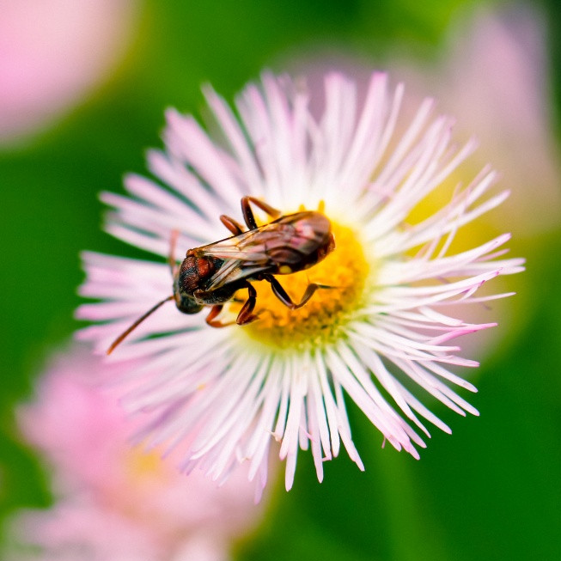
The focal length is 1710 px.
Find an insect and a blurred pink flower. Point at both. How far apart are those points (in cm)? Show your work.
Insect: pixel (246, 265), depth ≈ 6.7 cm
Blurred pink flower: pixel (118, 468), depth ≈ 7.9 cm
Difference in the image plane ≈ 1.1 cm
Depth difference = 7.9 - 6.7 = 1.2 cm
Straight-line distance = √(difference in the image plane² + depth difference²) = √(1.1² + 1.2²) = 1.6 cm
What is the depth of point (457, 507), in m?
0.100
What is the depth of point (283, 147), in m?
0.066
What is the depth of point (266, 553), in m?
0.083
